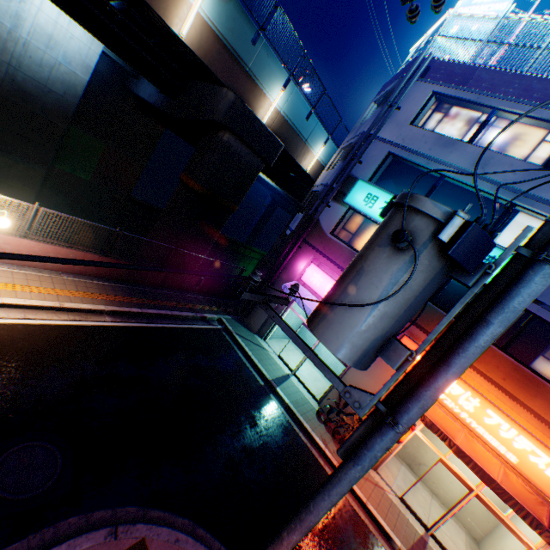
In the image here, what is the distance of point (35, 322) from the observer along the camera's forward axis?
7930mm

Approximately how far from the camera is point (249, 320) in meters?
15.6

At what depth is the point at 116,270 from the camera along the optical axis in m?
11.4

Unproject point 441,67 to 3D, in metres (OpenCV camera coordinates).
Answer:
(7.40, -9.24, 12.24)

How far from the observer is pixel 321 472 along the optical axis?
970 cm

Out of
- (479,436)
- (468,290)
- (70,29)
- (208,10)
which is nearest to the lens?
(468,290)

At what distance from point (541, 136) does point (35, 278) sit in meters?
18.8

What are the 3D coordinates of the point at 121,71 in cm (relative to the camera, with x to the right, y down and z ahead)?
(-1009, -1337, 1809)

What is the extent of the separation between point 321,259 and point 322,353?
609cm

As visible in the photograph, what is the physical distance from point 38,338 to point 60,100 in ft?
49.5

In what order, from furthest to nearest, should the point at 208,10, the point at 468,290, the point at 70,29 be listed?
the point at 70,29
the point at 208,10
the point at 468,290

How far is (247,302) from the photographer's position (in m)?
15.5

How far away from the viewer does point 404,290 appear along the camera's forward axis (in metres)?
2.41

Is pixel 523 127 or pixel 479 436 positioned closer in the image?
pixel 479 436

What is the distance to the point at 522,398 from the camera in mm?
8953

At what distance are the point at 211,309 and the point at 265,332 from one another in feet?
10.5

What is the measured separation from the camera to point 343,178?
1350cm

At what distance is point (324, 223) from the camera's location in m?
14.0

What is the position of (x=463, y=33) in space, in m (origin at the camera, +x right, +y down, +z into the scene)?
(8.34, -10.70, 12.16)

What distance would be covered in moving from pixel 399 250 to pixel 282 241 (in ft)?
52.0

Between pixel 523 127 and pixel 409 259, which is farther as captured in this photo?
pixel 523 127

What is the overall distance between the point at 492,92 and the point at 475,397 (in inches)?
464

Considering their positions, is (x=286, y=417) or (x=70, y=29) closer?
(x=286, y=417)
